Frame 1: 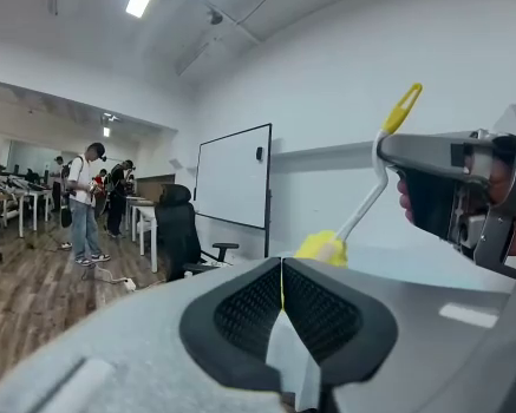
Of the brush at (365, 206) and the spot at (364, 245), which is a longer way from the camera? The spot at (364, 245) is more distant.
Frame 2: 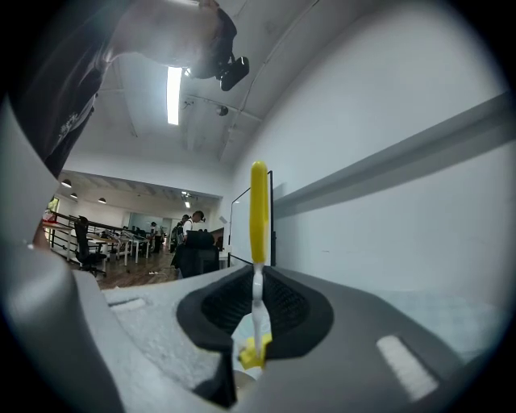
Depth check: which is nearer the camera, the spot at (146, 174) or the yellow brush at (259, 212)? The closer one is the yellow brush at (259, 212).
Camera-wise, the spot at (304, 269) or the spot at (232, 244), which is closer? The spot at (304, 269) is in front.
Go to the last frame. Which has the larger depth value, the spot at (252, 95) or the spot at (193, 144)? The more distant is the spot at (193, 144).
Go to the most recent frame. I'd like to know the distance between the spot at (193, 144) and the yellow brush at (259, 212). Somewhere around 3.60 metres.
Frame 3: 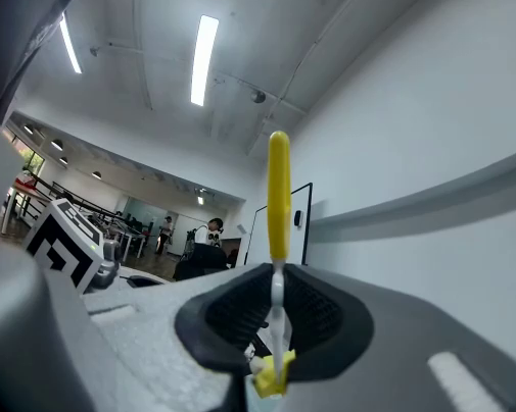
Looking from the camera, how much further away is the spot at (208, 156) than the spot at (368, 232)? The spot at (208, 156) is farther by 2.38 metres.
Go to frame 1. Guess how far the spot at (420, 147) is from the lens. 0.10 metres, roughly.
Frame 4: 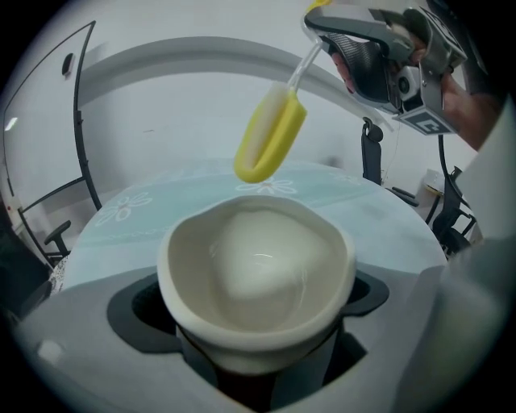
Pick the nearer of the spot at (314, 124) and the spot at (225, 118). The spot at (225, 118), by the look of it.
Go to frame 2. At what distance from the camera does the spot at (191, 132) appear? It's roughly 2.41 metres from the lens.
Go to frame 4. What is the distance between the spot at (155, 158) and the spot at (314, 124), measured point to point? Roughly 1.33 metres in a straight line.
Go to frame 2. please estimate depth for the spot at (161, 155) Estimated at 2.60 metres.
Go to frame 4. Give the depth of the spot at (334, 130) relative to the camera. It's about 1.09 metres away.
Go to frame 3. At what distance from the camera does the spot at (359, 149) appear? Around 0.93 metres.
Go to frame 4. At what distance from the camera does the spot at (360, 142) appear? 1.32 metres.
